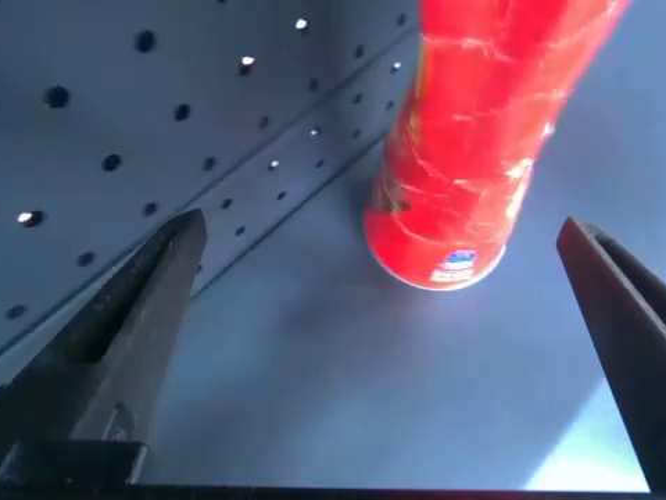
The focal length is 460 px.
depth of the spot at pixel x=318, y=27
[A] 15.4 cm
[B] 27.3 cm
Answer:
A
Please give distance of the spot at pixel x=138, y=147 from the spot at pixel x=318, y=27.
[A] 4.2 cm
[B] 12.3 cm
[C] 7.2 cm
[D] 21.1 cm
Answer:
C
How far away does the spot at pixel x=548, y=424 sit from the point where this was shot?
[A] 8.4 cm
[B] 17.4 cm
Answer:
B
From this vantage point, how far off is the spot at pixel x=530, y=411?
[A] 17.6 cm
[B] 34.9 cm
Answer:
A
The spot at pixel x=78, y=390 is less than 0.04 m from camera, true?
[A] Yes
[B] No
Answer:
B
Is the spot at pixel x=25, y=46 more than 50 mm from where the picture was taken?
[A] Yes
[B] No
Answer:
A
